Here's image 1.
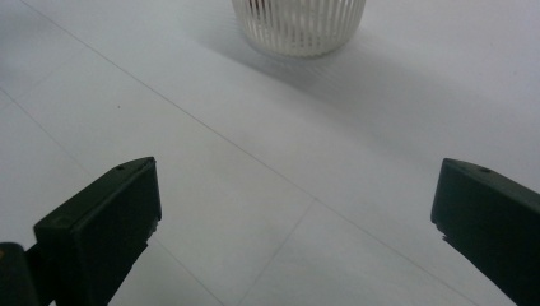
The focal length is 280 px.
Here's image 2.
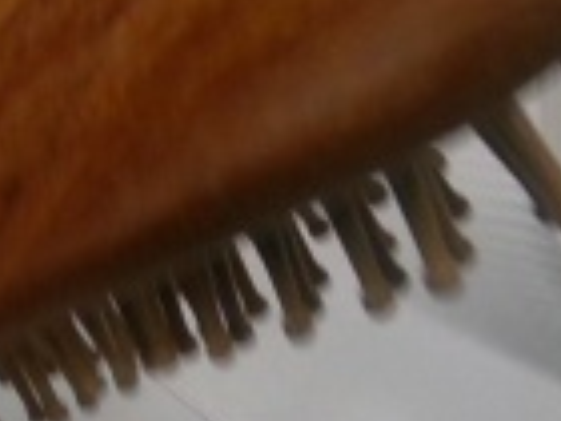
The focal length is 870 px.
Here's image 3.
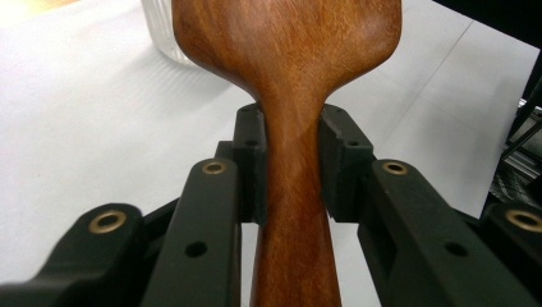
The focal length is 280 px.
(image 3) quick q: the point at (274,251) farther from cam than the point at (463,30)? Nope.
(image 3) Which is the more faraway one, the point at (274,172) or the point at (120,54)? point at (120,54)
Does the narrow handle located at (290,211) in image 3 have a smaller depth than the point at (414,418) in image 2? Yep.
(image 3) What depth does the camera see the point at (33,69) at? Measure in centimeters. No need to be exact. 27
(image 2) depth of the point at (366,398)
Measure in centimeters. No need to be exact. 28
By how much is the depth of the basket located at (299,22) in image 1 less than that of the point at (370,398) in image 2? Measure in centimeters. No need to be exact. 5
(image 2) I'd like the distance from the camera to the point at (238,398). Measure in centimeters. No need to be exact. 28
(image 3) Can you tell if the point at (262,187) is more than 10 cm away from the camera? Nope.
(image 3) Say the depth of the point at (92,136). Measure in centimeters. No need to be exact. 25
